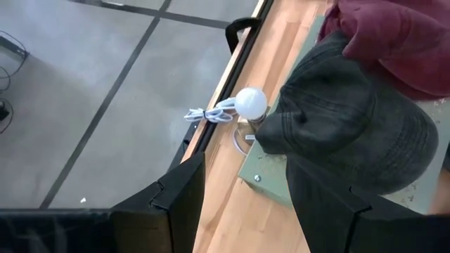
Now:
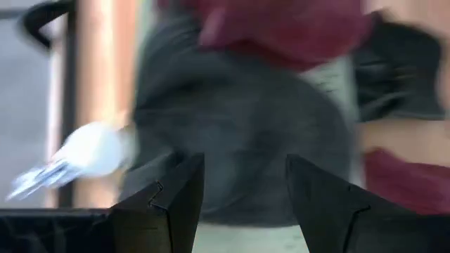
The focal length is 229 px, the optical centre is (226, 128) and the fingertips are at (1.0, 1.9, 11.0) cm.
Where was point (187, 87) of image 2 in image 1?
[327, 79]
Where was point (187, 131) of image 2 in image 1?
[313, 106]
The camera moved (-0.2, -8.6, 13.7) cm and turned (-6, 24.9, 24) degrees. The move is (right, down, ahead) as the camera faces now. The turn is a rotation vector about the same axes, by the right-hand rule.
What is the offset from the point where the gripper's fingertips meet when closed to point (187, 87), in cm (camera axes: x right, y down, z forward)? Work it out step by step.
Match in image 1: (327, 79)
Lens distortion: small
Corrected for the turn = (327, 79) rotated by (6, -24.9, -24) degrees = (194, 42)
Disparity in y = 42 - 87 = -45 px
Pixels from centre = 42 - 128 = -86 px
Depth = (focal length * move down - pixels from centre * move ahead) / disparity = (229 * (-8.6) - (-86) * 13.7) / (-45) = (-1969.4 - (-1178.2)) / (-45) = -791.2 / (-45) = 17.6 cm
Right of the camera = (x - centre x) * depth / focal length = (187 - 226) * 17.6 / 229 = -3.0 cm
Down from the camera = (y - centre y) * depth / focal length = (87 - 128) * 17.6 / 229 = -3.2 cm
Offset = (right, down, depth) - fingertips = (-3.0, -3.2, 17.6) - (1.0, 1.9, 11.0) = (-4.0, -5.1, 6.6) cm
Between the fingers? no
